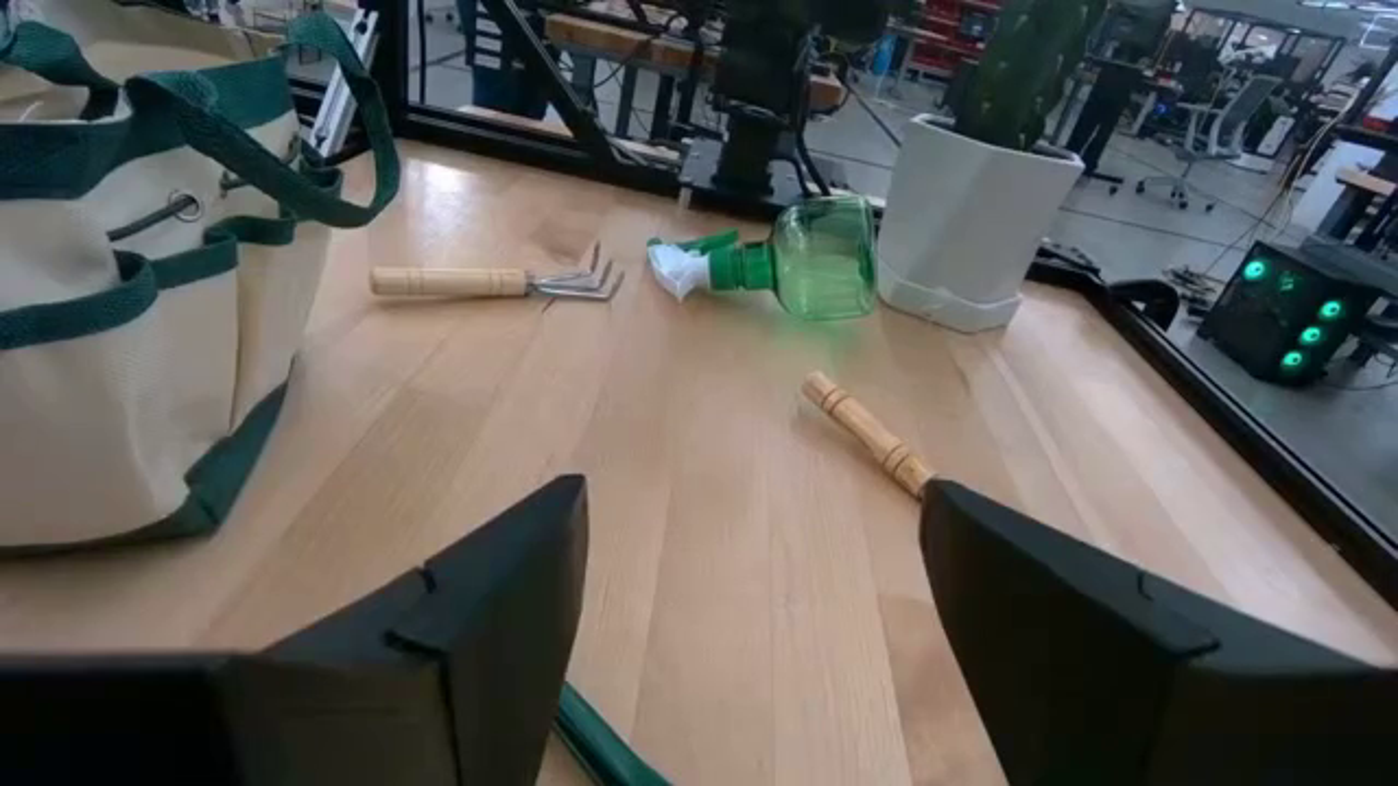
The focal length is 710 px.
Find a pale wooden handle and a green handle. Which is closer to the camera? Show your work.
Pale wooden handle: pixel (444, 282), depth ≈ 42.9 cm
Green handle: pixel (171, 90), depth ≈ 19.9 cm
Compare the depths: 19.9 < 42.9
Answer: green handle
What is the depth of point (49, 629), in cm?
21.3
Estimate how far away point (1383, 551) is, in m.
0.384
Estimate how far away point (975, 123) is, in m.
0.528
